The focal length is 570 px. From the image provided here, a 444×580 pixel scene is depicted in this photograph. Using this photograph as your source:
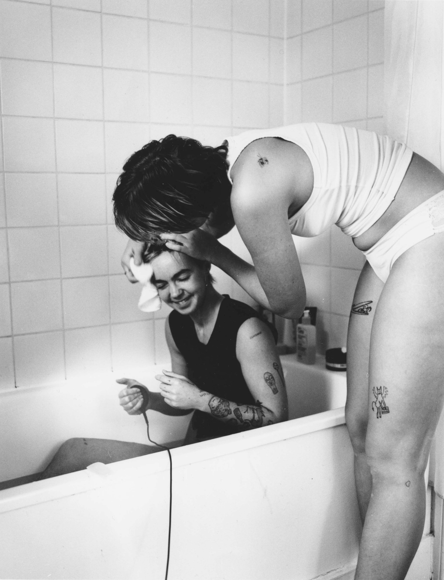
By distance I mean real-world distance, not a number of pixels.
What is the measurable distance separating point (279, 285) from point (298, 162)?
22cm

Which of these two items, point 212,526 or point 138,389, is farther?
point 138,389

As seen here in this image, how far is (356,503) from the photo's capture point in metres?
1.35

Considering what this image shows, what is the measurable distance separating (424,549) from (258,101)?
1.47 m

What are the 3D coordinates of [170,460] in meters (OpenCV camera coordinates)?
(-0.10, 0.31, 1.05)

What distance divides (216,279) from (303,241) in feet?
1.12

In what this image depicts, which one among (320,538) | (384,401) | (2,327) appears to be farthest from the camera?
(2,327)

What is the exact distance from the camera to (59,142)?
1645mm

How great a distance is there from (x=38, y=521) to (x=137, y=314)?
0.98 m

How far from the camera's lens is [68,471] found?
1.43 m

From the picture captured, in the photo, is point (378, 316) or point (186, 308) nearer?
point (378, 316)

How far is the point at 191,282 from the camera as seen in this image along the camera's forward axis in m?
1.46

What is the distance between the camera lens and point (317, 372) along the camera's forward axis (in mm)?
1777

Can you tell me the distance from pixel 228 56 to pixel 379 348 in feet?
4.06

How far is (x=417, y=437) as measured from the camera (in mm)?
1041

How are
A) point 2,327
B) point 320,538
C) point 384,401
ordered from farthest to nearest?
point 2,327 > point 320,538 > point 384,401

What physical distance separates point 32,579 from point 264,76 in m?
1.67

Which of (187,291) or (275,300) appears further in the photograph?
(187,291)

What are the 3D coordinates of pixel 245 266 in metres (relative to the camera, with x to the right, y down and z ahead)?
(0.05, -0.05, 1.26)

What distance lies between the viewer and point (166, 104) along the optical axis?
5.85ft

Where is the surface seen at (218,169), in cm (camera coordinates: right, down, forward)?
(-1, -23, 110)

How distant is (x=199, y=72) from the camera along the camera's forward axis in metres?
1.82

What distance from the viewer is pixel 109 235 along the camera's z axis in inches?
69.7
